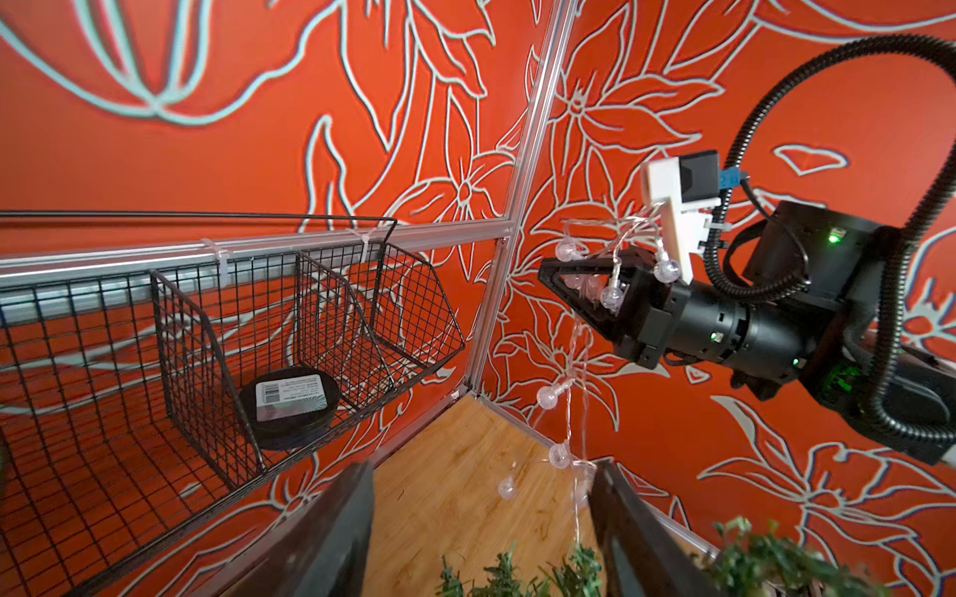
* **fingertip-to-bulb at (665, 268) lateral offset:** 14 cm to the right
* **the labelled black disc at (290, 432) L-R distance from jaws:** 16 cm to the left
